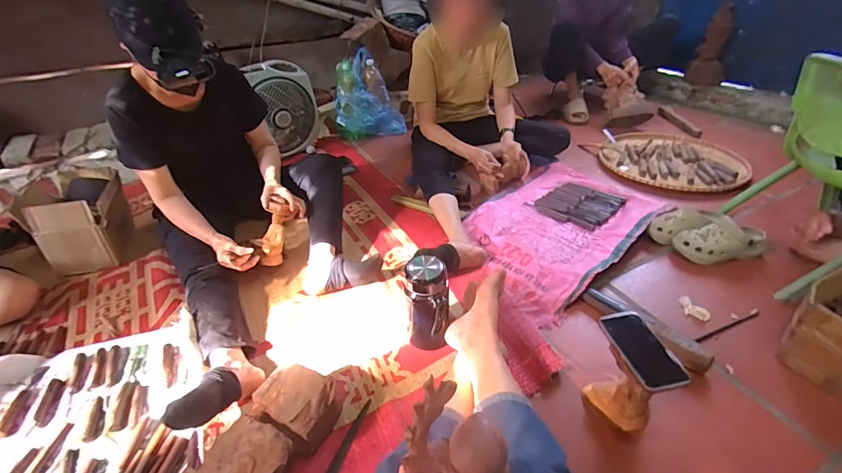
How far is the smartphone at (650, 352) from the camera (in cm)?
67.8
